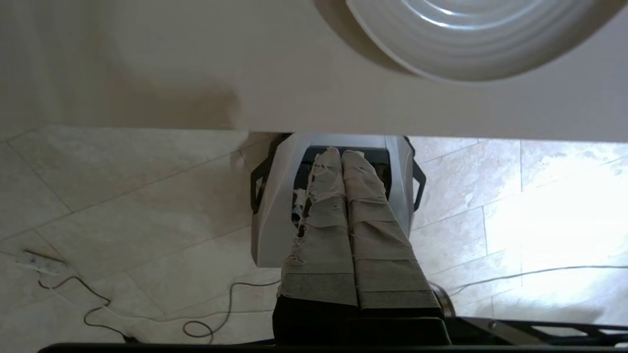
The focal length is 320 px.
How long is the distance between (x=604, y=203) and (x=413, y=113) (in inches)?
71.89

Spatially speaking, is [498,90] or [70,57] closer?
[70,57]

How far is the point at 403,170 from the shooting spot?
101.0 cm

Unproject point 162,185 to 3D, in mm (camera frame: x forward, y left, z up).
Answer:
(1224, 585, -15)

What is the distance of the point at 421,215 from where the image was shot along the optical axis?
1.43 metres

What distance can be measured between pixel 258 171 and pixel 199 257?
0.65 meters

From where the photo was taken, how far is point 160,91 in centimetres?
20.3

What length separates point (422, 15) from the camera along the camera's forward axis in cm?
20.1

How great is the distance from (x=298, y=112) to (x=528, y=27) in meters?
0.16

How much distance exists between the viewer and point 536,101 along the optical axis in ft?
0.80

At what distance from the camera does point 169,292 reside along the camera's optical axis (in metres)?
1.50

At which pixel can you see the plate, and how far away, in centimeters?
(471,35), 21.1 centimeters

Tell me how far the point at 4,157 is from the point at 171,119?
1344mm

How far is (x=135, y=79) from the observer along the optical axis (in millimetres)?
198

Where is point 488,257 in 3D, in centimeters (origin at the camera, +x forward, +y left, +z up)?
(160.9, -88.3, -38.9)

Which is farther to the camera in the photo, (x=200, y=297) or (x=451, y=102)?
(x=200, y=297)

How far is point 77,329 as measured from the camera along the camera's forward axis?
1.55 metres

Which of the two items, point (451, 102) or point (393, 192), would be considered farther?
point (393, 192)
